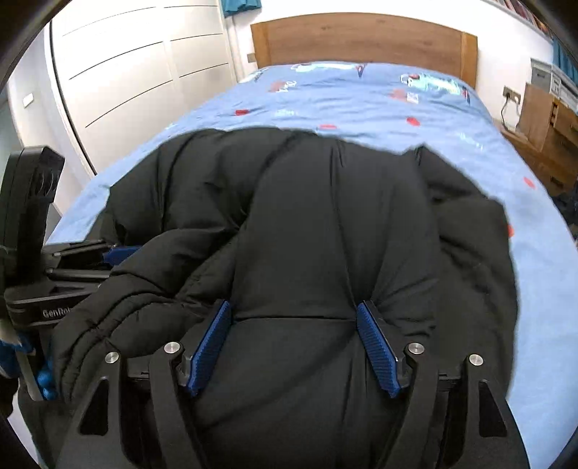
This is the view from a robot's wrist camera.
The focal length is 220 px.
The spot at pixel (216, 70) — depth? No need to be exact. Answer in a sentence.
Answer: That's 123 cm.
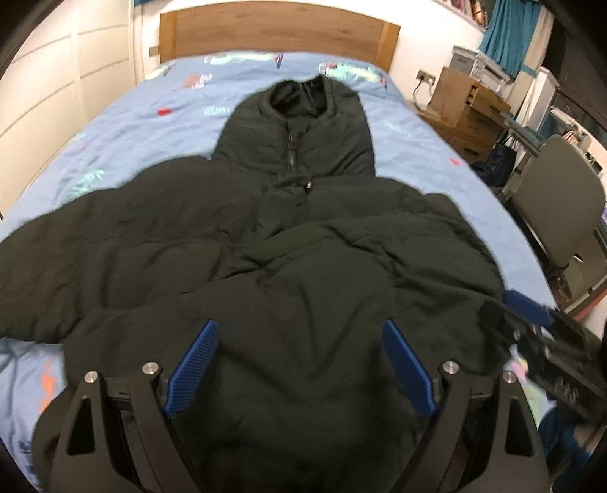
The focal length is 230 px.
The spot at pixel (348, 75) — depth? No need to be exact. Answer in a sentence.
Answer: That's 88 cm.
